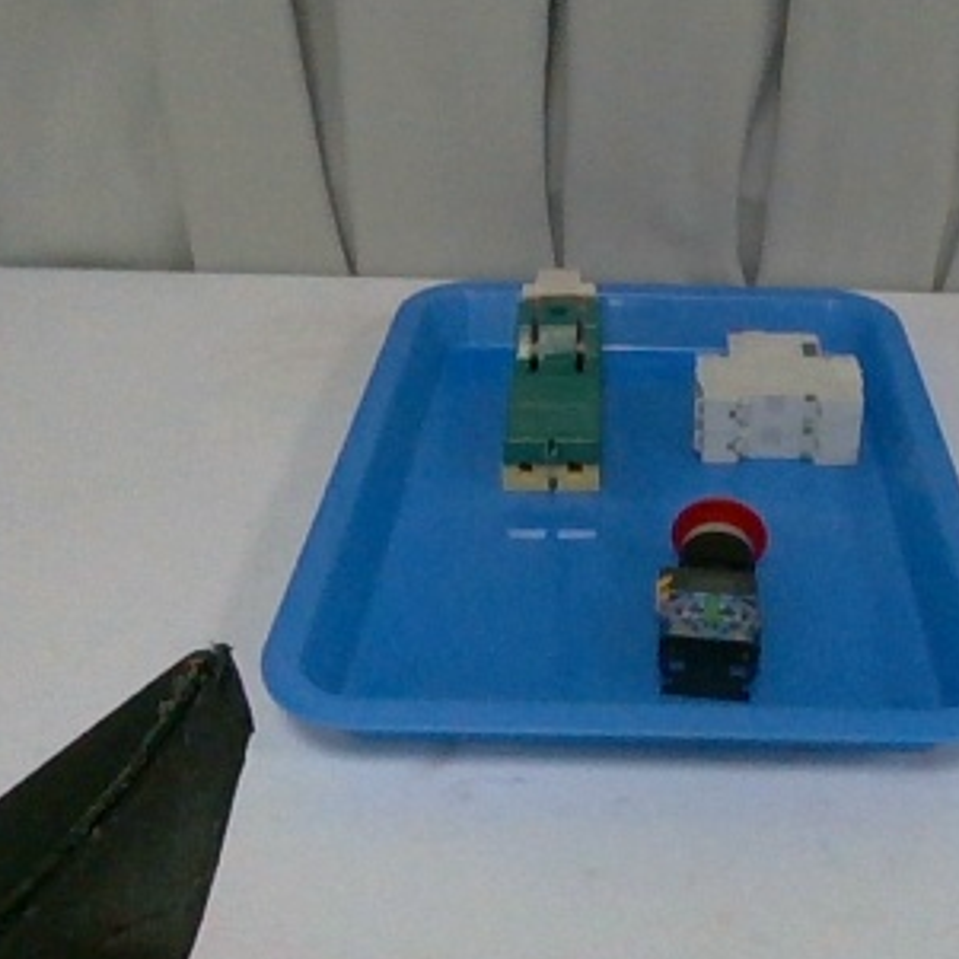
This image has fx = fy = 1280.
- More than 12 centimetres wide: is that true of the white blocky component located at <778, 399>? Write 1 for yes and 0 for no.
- 0
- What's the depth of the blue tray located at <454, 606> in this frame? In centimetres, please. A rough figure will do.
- approx. 51 centimetres
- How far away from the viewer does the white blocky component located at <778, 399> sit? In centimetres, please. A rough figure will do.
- approx. 58 centimetres
